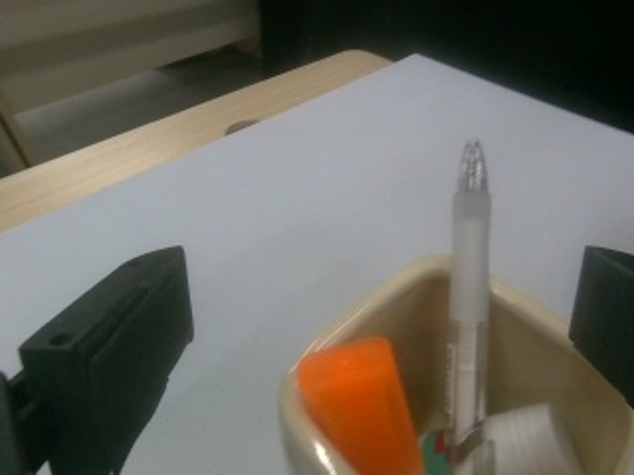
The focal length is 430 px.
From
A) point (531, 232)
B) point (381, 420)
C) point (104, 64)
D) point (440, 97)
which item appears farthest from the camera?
point (104, 64)

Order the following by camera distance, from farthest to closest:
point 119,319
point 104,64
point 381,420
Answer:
point 104,64 > point 381,420 > point 119,319

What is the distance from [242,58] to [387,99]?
183.1cm

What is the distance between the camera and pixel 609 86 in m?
0.656

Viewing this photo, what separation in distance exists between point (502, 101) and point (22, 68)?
4.305 ft

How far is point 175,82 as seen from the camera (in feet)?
6.208

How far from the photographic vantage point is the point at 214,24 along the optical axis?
154.4 centimetres

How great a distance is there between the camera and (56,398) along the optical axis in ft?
0.197

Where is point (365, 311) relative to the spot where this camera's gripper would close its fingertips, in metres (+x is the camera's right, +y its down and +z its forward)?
(0.000, 0.015, 0.017)

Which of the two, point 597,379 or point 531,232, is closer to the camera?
point 597,379

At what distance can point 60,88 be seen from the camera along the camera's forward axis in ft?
4.294

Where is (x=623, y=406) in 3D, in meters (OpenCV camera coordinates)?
(0.074, 0.041, 0.099)

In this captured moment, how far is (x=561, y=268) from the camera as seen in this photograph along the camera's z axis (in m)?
0.281

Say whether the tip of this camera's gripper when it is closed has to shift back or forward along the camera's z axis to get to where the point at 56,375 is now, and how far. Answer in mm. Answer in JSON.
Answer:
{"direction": "back", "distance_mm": 54}

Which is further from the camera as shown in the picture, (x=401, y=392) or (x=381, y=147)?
(x=381, y=147)

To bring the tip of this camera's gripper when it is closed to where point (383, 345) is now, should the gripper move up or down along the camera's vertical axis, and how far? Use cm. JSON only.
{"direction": "down", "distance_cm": 1.9}

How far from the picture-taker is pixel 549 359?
129 mm

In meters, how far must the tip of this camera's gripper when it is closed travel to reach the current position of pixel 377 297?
0.023

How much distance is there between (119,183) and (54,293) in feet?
0.358

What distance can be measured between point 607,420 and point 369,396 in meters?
0.072

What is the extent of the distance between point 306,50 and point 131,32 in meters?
0.547

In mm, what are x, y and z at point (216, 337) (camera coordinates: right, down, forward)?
(-56, 56, 245)

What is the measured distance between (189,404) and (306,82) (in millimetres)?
409

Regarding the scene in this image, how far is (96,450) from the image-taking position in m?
0.063

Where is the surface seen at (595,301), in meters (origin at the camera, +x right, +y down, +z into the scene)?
(0.057, 0.013, 0.084)

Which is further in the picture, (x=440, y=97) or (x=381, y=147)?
(x=440, y=97)

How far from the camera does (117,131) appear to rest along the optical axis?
1.618m
